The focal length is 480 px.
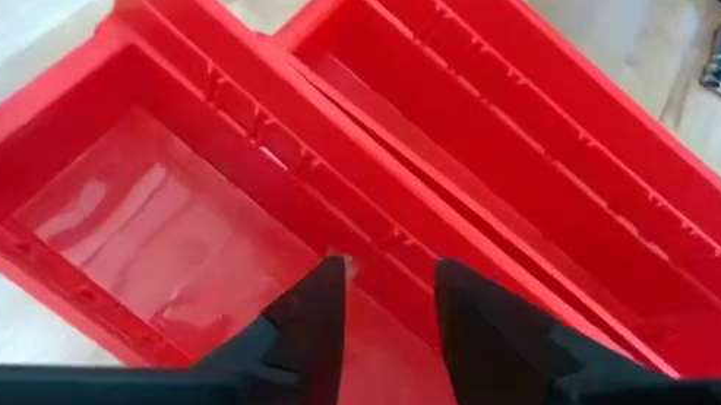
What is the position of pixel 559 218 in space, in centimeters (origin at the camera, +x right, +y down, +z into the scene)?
(11.6, 0.9, 28.3)

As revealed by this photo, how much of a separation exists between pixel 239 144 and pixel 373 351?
0.408 feet

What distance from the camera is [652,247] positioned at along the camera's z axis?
26.3 cm

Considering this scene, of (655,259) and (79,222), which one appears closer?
(79,222)

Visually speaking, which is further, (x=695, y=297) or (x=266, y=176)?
(x=695, y=297)

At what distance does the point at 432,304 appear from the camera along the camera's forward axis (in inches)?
8.51

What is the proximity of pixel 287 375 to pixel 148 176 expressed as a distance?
195mm

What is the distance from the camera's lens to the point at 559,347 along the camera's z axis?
0.217 ft

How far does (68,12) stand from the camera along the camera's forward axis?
23.4 centimetres

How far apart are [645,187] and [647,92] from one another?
0.202 metres

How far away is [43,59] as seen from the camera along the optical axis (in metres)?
0.223

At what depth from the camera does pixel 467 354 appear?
84mm

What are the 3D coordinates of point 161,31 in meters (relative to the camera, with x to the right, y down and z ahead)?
(-0.076, -0.066, 0.176)

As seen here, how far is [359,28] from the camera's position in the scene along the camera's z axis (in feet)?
0.845

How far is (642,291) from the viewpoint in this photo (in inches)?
11.45

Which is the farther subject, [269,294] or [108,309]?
[269,294]

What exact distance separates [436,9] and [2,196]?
208 mm

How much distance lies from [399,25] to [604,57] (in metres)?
0.230

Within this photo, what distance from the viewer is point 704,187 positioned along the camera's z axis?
0.224 metres

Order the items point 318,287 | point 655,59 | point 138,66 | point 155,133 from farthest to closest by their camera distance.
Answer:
point 655,59, point 155,133, point 138,66, point 318,287

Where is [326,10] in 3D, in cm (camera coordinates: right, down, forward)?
(-1.7, -9.6, 23.4)

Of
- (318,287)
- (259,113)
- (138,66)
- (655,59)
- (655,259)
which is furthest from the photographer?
(655,59)

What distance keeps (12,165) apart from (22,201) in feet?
0.084
